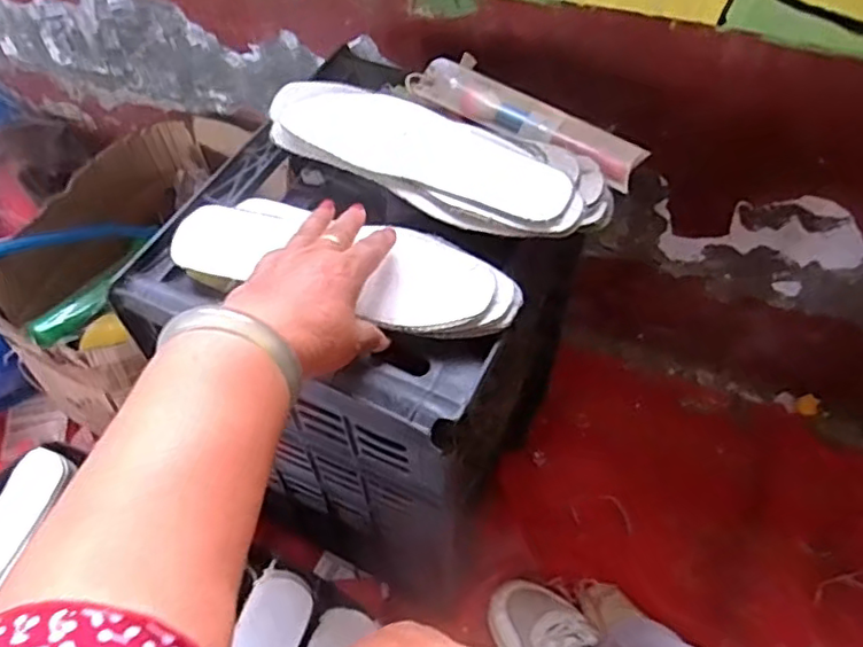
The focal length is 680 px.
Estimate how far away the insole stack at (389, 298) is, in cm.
49.1
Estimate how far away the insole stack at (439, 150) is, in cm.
53.0
